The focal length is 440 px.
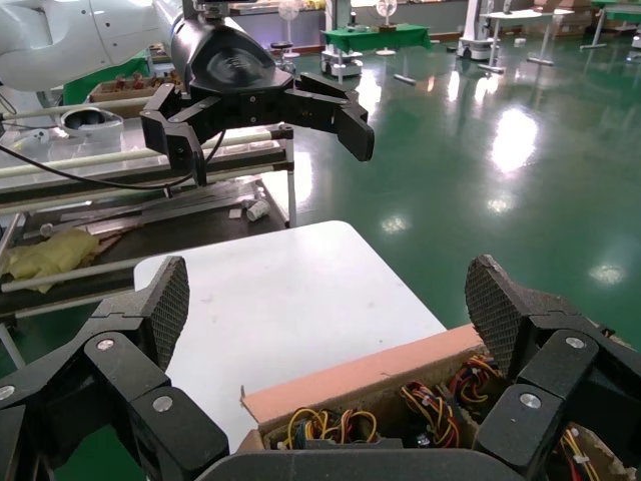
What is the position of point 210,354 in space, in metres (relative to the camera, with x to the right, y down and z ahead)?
(-0.224, 0.232, 0.876)

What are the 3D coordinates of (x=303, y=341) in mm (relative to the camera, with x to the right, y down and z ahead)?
(-35, 209, 903)

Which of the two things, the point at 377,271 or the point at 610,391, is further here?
the point at 377,271

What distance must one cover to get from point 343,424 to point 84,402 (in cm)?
34.2

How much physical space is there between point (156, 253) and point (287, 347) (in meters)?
1.07

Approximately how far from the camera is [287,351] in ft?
2.90

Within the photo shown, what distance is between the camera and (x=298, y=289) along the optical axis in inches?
41.06

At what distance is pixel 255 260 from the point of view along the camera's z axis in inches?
44.98

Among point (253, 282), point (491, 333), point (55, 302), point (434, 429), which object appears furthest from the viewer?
point (55, 302)

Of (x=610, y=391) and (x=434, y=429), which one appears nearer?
(x=610, y=391)

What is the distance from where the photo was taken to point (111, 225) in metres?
1.85

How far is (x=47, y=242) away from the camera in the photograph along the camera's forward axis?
63.20 inches

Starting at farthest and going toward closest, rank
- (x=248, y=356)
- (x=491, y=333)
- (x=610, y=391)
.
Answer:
1. (x=248, y=356)
2. (x=491, y=333)
3. (x=610, y=391)

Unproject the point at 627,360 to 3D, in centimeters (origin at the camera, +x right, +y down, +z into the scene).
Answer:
(6.7, 2.6, 9.9)

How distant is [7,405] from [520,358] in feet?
0.40

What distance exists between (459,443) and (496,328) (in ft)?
1.08

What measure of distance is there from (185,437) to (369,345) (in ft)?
2.79

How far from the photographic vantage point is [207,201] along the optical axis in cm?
209.7

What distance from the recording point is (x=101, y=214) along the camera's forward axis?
1.93m

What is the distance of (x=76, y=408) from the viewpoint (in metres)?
0.09

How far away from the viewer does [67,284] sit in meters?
1.52
